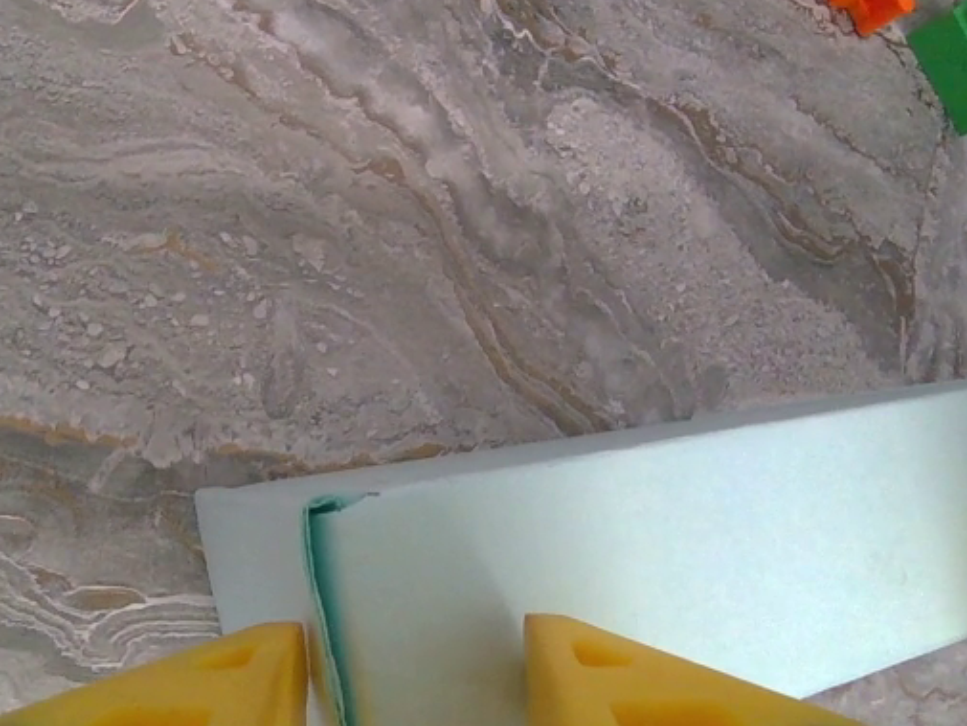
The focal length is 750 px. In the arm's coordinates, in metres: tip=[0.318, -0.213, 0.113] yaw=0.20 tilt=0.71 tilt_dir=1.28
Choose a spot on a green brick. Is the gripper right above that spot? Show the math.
Green brick: at (954, 46)
Going straight down, the gripper lands at: (406, 665)
Offset right in the picture ≈ 0.265 m
Offset up in the picture ≈ 0.197 m
Picture right, in the arm's axes = (cos(yaw), sin(yaw)) = (cos(0.20), sin(0.20)) = (0.980, 0.199)
Picture up, in the arm's axes = (-sin(yaw), cos(yaw)) = (-0.199, 0.980)
Move = offset right × picture right + offset up × picture up = 0.265 × (0.980, 0.199) + 0.197 × (-0.199, 0.980) = (0.220, 0.246) m
Goal = tip + move = (0.318, -0.213) + (0.220, 0.246) = (0.538, 0.033) m
Distance to move = √(0.220² + 0.246²) = 0.330 m
Lined up (within 0.02 m)? 0.330 ≥ 0.02, so no
